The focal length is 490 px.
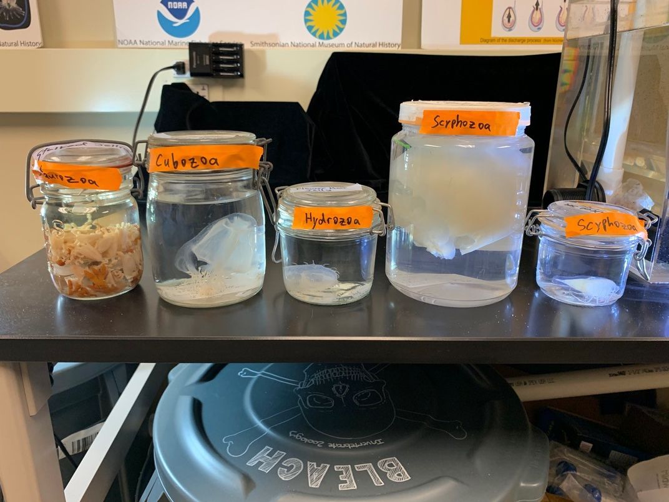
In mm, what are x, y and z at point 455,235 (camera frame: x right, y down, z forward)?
(142, -19, 572)

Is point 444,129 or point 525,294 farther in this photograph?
point 525,294

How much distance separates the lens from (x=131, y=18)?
1124 mm

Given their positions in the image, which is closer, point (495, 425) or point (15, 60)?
point (495, 425)

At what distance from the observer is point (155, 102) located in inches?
45.6

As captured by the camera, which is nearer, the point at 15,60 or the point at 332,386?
the point at 332,386

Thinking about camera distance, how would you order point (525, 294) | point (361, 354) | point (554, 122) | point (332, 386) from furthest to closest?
point (554, 122), point (332, 386), point (525, 294), point (361, 354)

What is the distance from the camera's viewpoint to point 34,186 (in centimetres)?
58

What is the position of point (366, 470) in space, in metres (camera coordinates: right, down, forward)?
(0.04, 0.27, 0.60)

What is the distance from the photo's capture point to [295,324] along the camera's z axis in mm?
537

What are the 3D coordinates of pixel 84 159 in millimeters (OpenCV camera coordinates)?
(-284, -104, 552)

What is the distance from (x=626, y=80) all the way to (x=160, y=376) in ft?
3.37

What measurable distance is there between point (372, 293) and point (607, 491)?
0.56 m

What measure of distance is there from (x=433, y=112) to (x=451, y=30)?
0.74 metres

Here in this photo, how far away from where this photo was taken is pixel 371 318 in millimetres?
555

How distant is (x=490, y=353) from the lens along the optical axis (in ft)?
1.68

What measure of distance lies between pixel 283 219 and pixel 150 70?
76 centimetres

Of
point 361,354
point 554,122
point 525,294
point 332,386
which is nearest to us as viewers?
point 361,354

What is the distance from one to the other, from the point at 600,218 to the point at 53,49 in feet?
3.90

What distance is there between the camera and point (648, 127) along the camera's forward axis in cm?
73

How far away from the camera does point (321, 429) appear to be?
2.19ft

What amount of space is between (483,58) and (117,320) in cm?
96

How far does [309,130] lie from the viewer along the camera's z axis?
1099mm
